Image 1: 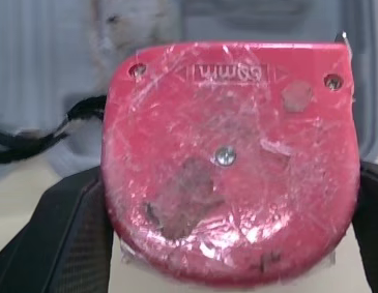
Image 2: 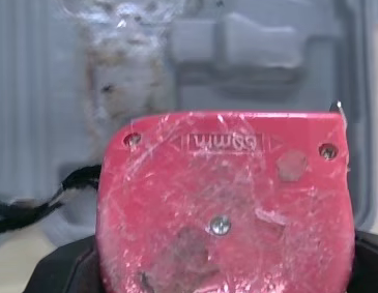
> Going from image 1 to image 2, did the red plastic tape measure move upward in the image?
No.
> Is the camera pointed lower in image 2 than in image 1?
No.
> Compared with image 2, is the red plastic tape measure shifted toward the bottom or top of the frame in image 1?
Top.
